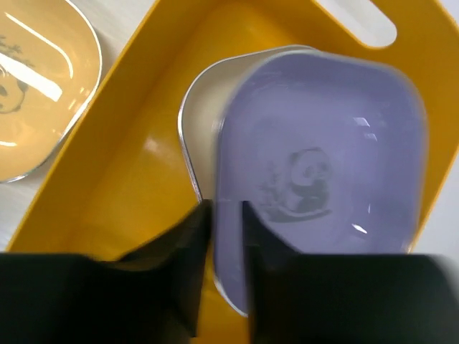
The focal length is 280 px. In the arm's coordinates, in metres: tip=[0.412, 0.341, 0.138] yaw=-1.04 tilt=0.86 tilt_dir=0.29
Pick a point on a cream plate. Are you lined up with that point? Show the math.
Cream plate: at (50, 48)
Where the gripper would land if it went straight down: (203, 190)
Gap right in the image ~ -0.115 m
Gap up in the image ~ 0.110 m
Image right, in the arm's axes = (cos(yaw), sin(yaw)) = (cos(-1.04), sin(-1.04)) = (0.506, -0.862)
Image up, in the arm's axes = (-sin(yaw), cos(yaw)) = (0.862, 0.506)
Move = gap right * image right + gap up * image up = -0.115 * (0.506, -0.862) + 0.110 * (0.862, 0.506) = (0.037, 0.155) m
Goal = tip + move = (0.412, 0.341) + (0.037, 0.155) = (0.449, 0.496) m
Length of the move = sqrt(0.037**2 + 0.155**2) = 0.159 m
Lined up (within 0.02 m)? 0.159 >= 0.02, so no
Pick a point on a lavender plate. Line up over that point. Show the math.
Lavender plate: at (323, 139)
Where the gripper would land if it went straight down: (203, 190)
Gap right in the image ~ 0.068 m
Gap up in the image ~ 0.038 m
Image right, in the arm's axes = (cos(yaw), sin(yaw)) = (cos(-1.04), sin(-1.04)) = (0.506, -0.862)
Image up, in the arm's axes = (-sin(yaw), cos(yaw)) = (0.862, 0.506)
Move = gap right * image right + gap up * image up = 0.068 * (0.506, -0.862) + 0.038 * (0.862, 0.506) = (0.067, -0.039) m
Goal = tip + move = (0.412, 0.341) + (0.067, -0.039) = (0.479, 0.302) m
Length of the move = sqrt(0.067**2 + (-0.039)**2) = 0.078 m
Lined up to begin with (within 0.02 m)? 0.078 >= 0.02, so no
